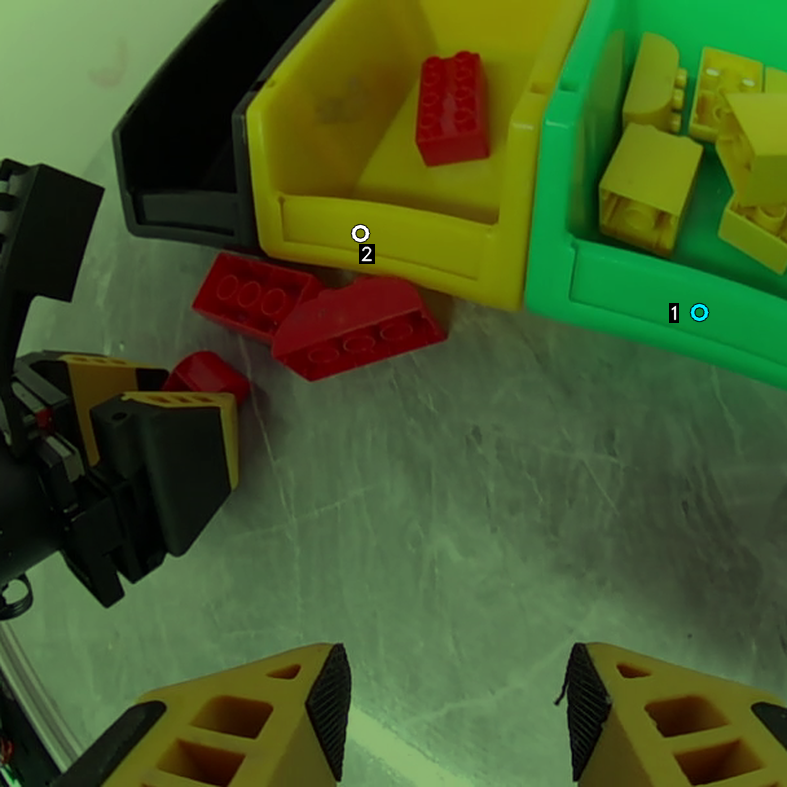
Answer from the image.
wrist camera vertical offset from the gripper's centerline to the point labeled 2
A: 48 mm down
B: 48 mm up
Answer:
B: 48 mm up
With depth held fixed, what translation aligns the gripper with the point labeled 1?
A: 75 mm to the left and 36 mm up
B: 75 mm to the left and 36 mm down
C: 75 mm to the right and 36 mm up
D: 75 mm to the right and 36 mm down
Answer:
C: 75 mm to the right and 36 mm up
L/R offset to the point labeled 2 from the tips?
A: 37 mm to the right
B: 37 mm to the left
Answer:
B: 37 mm to the left
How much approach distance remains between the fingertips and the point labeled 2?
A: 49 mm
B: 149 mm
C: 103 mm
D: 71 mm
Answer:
B: 149 mm
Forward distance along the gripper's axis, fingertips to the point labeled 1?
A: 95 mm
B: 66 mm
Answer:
A: 95 mm
